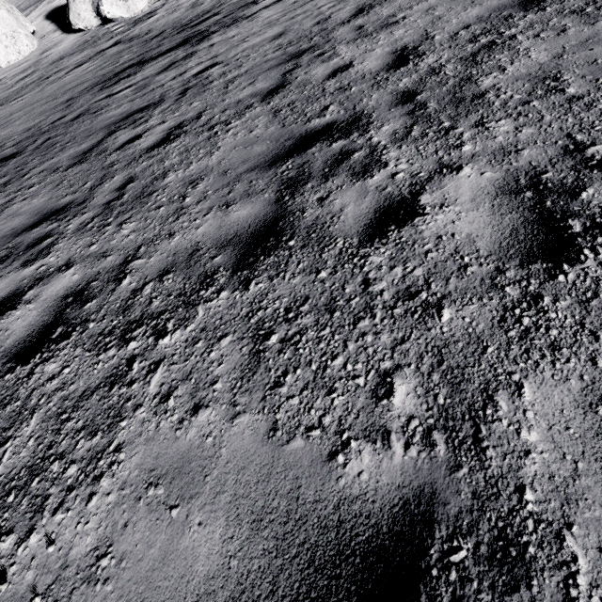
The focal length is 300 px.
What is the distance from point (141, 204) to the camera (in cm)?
394

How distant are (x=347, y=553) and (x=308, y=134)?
4.16 metres

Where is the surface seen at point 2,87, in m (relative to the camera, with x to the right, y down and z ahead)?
(-16.31, -11.69, 16.44)

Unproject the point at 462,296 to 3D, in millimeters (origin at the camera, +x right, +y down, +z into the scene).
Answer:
(990, -26, 1847)

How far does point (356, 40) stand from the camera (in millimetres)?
5809

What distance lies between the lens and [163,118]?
6.21m

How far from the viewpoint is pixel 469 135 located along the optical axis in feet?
9.41

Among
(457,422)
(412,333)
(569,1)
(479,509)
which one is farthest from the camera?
(569,1)

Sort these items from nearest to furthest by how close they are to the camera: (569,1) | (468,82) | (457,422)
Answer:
(457,422) → (468,82) → (569,1)

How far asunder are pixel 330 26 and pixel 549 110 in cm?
653

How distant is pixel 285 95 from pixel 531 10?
3.74 metres

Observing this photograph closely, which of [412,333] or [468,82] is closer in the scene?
[412,333]

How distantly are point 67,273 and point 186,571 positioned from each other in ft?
10.6

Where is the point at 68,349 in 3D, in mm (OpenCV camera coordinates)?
(-1962, 408, 2537)

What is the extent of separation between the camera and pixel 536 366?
1500 millimetres

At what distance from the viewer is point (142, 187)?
14.0 ft

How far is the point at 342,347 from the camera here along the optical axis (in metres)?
1.85

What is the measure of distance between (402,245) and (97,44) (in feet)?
73.1

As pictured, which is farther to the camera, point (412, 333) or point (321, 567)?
point (412, 333)

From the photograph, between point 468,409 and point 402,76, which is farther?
point 402,76

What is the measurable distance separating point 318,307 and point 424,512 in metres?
1.25

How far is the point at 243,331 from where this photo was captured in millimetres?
2146

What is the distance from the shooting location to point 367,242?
236 centimetres
